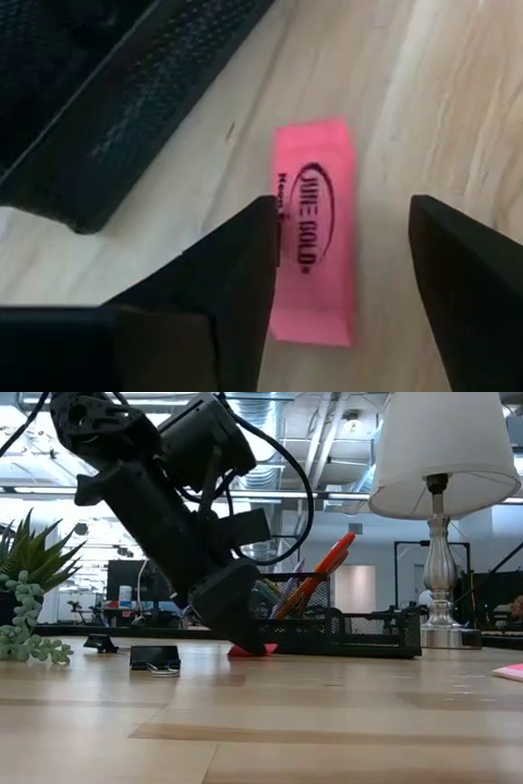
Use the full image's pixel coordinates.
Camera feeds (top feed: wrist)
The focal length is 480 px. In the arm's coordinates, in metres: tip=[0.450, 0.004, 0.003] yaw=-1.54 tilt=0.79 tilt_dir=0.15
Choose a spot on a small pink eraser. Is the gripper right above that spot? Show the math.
Small pink eraser: at (314, 228)
Where the gripper would land: (347, 219)
Offset right in the picture: about -0.007 m
Offset up in the picture: about -0.002 m
Picture right, in the arm's axes = (cos(yaw), sin(yaw)) = (cos(-1.54), sin(-1.54)) = (0.031, -1.000)
Picture up, in the arm's axes = (-sin(yaw), cos(yaw)) = (1.000, 0.031)
Move = offset right * picture right + offset up * picture up = -0.007 * (0.031, -1.000) + (-0.002) * (1.000, 0.031) = (-0.002, 0.007) m
New position = tip + move = (0.450, 0.004) + (-0.002, 0.007) = (0.448, 0.011) m
Length of the move = sqrt((-0.002)^2 + 0.007^2) = 0.007 m
Lined up (within 0.02 m)? 0.007 < 0.02, so yes
